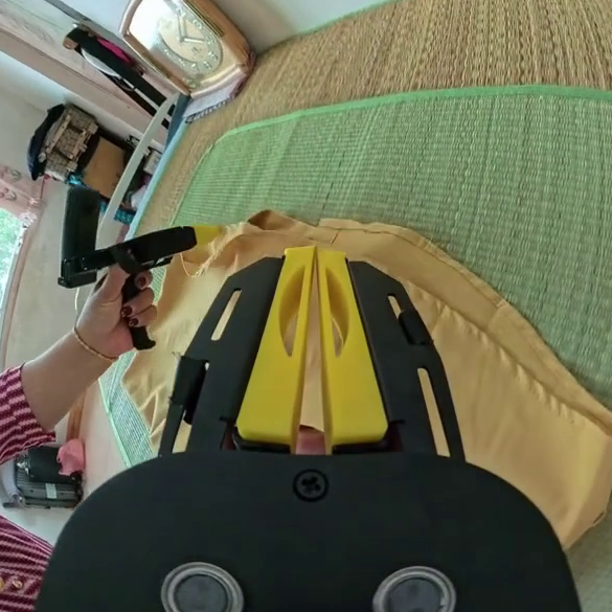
From the viewpoint of this shot, is pixel column 245, row 109 under 100 centimeters away? Answer in JSON. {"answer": true}
How far into the scene is pixel column 90, row 53, counting from the camera? In cm, please. Answer in JSON. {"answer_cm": 69.3}
How far is pixel column 504, row 121 from me, looking through this camera? In cm, please. Answer in JSON. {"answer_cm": 23.3}
distance from camera to pixel column 221, row 357? In cm, please. Answer in JSON. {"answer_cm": 7.8}
From the viewpoint of this shot, is pixel column 205, row 281 under 20 centimeters away? Answer in JSON. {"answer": false}
